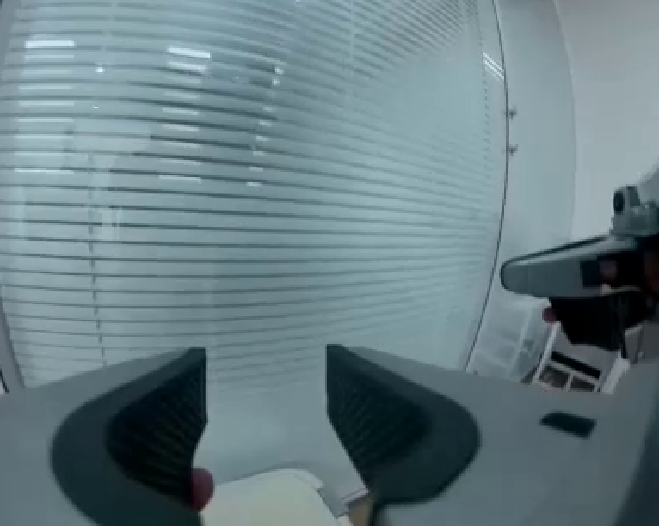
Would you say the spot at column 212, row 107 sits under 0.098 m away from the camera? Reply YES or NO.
NO
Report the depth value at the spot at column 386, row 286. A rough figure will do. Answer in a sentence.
The camera is 0.46 m from the spot at column 386, row 286.
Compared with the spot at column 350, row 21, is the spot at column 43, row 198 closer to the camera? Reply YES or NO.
YES
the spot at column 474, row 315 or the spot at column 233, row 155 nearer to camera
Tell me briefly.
Going with the spot at column 233, row 155.
